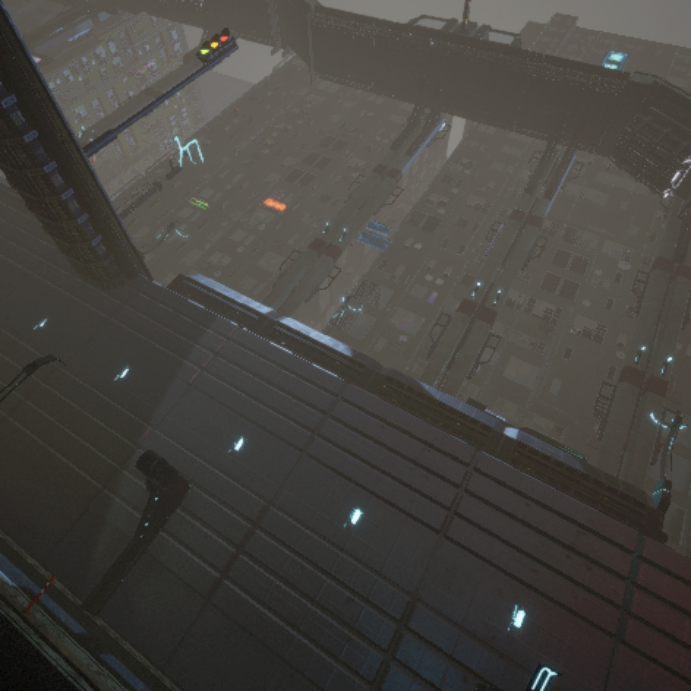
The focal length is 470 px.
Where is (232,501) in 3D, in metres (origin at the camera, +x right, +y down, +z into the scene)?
(-4.34, 5.86, 18.04)

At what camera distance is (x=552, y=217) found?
41.6 m

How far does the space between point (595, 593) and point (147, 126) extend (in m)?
86.2

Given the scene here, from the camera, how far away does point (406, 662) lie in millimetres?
15425

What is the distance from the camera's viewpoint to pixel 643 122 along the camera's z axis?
2900 cm

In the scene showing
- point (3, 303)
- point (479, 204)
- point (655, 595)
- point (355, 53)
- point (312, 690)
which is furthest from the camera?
point (479, 204)

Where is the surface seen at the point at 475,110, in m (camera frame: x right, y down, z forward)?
(9.98, -18.27, 35.58)

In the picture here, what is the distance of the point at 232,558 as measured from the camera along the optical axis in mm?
17103

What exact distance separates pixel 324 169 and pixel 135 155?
162 ft

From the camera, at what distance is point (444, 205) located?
40.7m

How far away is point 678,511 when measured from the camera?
27219 millimetres

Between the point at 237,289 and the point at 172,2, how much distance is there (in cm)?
3184

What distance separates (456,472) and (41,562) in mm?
15796

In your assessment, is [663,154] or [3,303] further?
[663,154]

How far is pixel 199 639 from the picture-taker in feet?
52.4

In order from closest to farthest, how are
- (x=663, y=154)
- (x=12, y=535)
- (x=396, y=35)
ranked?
(x=12, y=535) → (x=663, y=154) → (x=396, y=35)

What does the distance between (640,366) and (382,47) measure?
95.6ft

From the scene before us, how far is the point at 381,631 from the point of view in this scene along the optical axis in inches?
624

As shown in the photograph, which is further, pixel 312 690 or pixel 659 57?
pixel 659 57

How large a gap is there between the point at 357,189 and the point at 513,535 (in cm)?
2510

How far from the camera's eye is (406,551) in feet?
56.7

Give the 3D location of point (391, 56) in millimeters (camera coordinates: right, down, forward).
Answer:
(3575, -22700, 35511)
